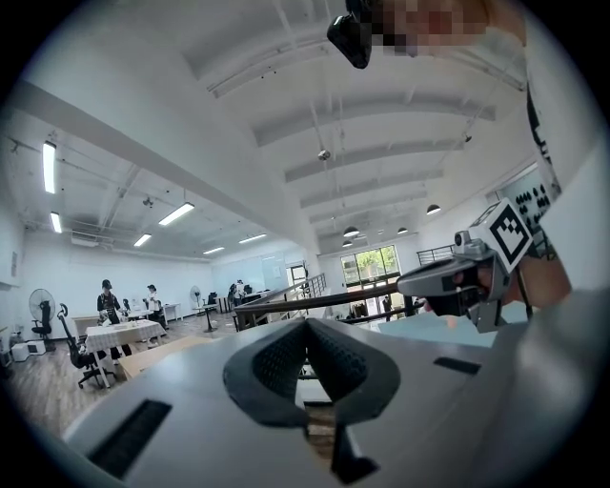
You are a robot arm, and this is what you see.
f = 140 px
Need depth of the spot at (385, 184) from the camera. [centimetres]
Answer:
455.4 centimetres.
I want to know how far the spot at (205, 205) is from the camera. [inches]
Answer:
151.7 inches.
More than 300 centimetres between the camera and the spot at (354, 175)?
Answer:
Yes.
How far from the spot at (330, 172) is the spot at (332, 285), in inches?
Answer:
189.0 inches.
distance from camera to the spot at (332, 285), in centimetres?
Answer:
648.2 centimetres.
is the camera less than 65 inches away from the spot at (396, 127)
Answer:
No.
